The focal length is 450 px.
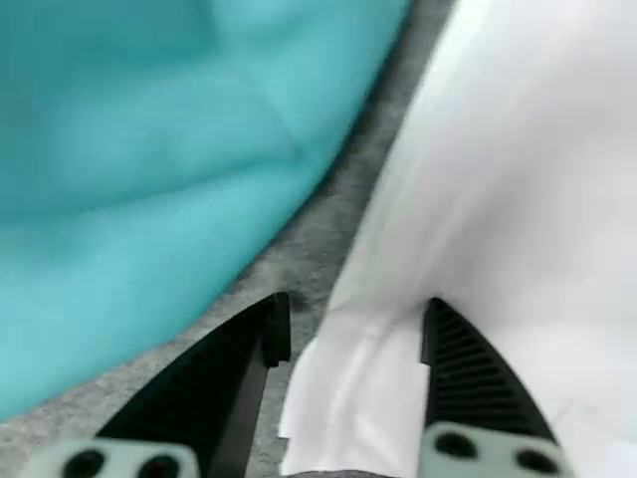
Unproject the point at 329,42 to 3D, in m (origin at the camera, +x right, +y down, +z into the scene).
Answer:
(0.004, -0.032, 0.076)

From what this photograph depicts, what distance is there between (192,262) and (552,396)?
0.340ft

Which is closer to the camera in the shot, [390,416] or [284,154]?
[284,154]

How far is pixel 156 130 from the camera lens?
0.086 meters

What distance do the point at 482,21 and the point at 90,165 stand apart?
0.075 meters

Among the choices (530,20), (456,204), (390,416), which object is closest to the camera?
(530,20)

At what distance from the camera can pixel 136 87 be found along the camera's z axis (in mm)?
83

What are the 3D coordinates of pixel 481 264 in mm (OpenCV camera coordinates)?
(41, 7, 106)

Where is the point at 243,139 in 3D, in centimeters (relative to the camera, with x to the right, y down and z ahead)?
(-1.2, -1.8, 8.6)

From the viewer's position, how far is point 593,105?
0.081 meters

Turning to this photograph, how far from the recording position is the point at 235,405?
0.089 m

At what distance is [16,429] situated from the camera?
15.9 centimetres

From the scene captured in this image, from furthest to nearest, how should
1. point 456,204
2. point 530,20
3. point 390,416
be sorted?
point 390,416
point 456,204
point 530,20

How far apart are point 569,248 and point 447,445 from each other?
51 millimetres

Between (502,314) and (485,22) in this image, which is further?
(502,314)

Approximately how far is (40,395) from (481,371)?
0.354 ft

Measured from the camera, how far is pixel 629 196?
8.7cm

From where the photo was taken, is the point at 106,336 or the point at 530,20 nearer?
the point at 530,20

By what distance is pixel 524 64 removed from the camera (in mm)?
78

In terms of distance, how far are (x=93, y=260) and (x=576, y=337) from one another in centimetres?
11.2

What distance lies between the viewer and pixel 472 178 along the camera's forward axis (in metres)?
0.092

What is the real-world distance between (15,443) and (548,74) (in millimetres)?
200

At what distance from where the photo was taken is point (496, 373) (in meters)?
0.091
